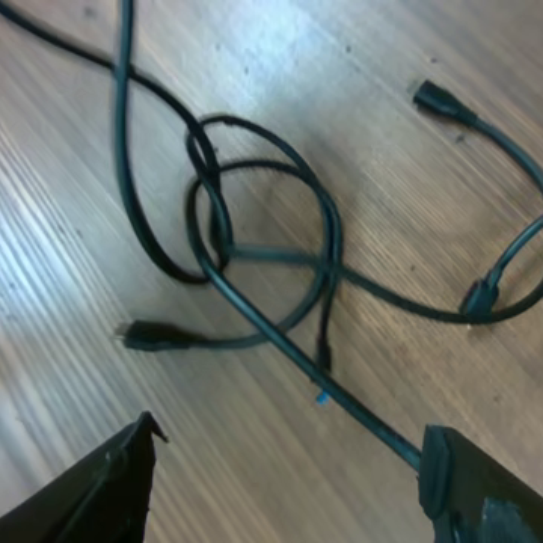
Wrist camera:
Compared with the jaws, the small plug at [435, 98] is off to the right.
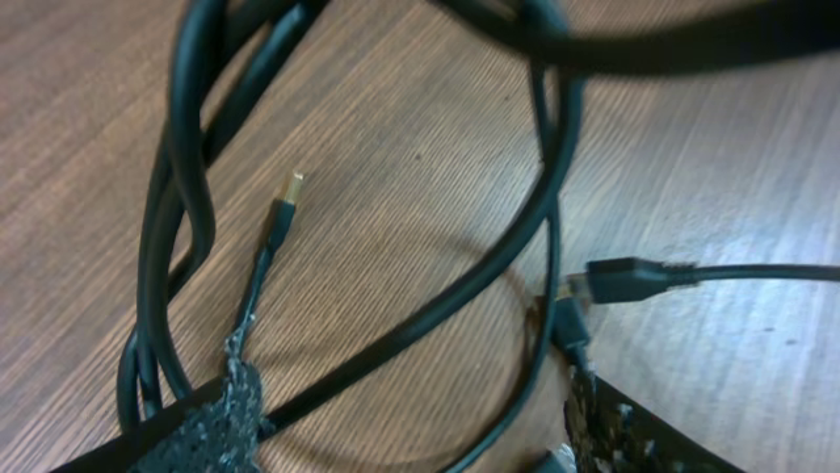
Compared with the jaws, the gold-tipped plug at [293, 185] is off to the left.
